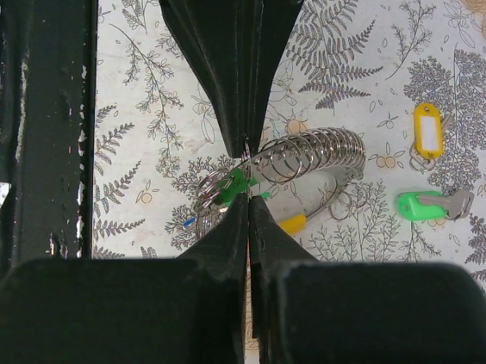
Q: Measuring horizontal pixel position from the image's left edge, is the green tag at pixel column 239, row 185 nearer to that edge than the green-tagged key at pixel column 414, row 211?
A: yes
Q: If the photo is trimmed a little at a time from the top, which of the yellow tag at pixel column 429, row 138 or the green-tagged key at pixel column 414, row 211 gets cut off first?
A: the yellow tag
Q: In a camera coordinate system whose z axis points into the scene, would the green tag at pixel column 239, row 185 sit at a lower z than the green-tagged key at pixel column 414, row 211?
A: yes
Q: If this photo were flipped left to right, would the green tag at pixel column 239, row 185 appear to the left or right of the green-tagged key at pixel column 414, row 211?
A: right
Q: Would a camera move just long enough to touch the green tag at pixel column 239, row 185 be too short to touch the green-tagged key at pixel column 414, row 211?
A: yes
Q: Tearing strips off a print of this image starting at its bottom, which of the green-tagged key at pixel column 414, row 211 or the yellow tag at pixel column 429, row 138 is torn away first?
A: the green-tagged key
